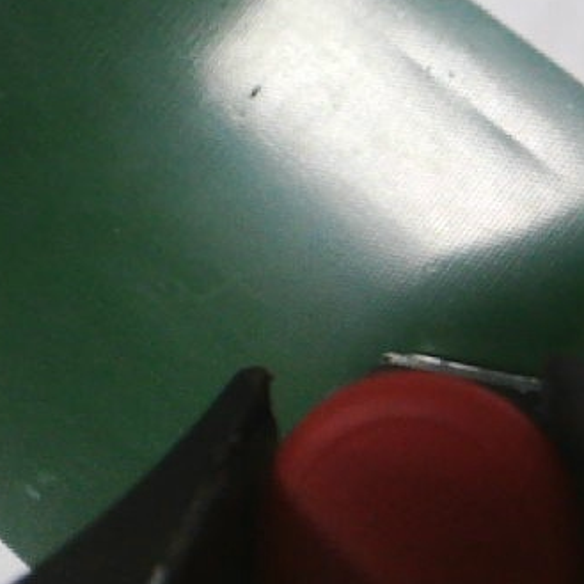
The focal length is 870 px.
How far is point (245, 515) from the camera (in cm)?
9.2
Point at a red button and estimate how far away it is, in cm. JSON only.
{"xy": [419, 508], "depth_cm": 9.9}
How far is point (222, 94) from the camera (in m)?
0.188
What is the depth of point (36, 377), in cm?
18.6
